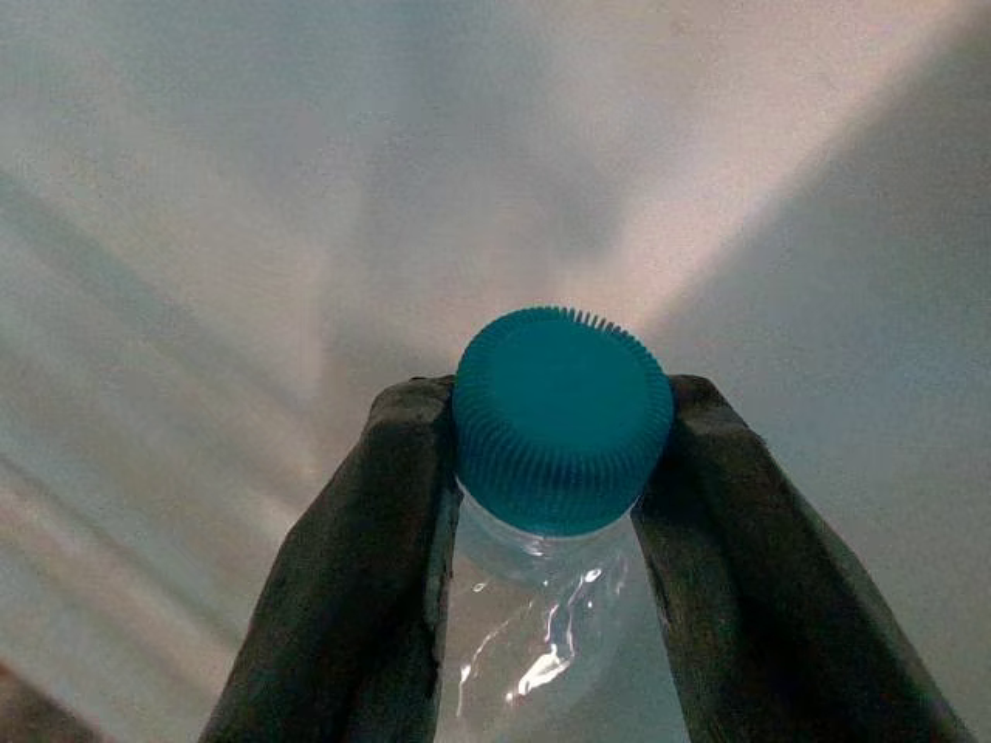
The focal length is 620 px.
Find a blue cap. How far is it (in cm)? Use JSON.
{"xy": [562, 398], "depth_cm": 8.0}
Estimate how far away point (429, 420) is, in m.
0.076
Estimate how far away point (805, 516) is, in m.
0.064
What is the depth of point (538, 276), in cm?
17.8
